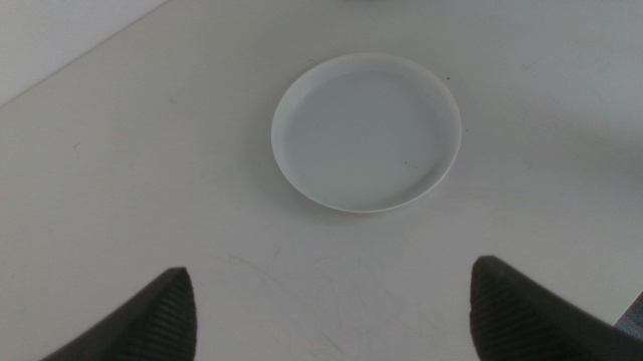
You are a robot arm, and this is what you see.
**Question:** Hey, how wide's the white bowl at pixel (367, 130)?
**Answer:** 19.1cm

